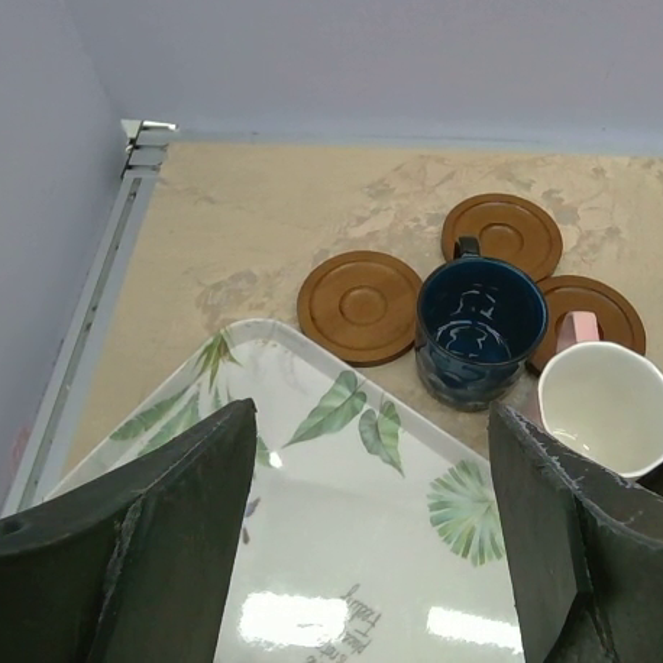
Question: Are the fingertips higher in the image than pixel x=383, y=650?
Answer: Yes.

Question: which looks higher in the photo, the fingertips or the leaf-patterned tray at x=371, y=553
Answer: The fingertips.

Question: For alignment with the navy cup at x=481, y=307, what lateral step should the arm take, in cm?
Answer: Right by 7.0 cm.

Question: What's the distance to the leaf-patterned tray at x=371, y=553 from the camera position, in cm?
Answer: 37.3 cm.

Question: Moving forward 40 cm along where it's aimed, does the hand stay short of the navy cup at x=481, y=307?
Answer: No.

